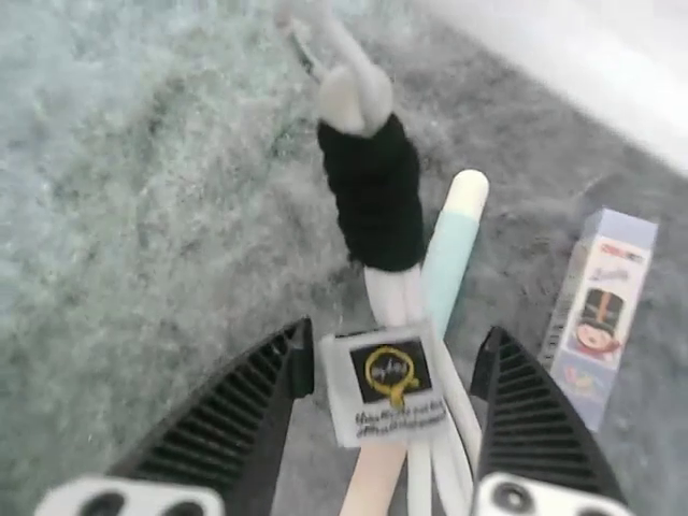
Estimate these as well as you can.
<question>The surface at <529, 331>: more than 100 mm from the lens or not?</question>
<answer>yep</answer>
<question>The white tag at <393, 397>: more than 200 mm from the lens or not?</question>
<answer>nope</answer>
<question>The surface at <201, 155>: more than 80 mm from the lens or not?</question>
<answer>yep</answer>
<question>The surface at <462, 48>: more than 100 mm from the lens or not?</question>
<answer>yep</answer>
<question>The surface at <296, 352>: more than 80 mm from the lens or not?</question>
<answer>yep</answer>
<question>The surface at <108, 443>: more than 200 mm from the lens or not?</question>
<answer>nope</answer>
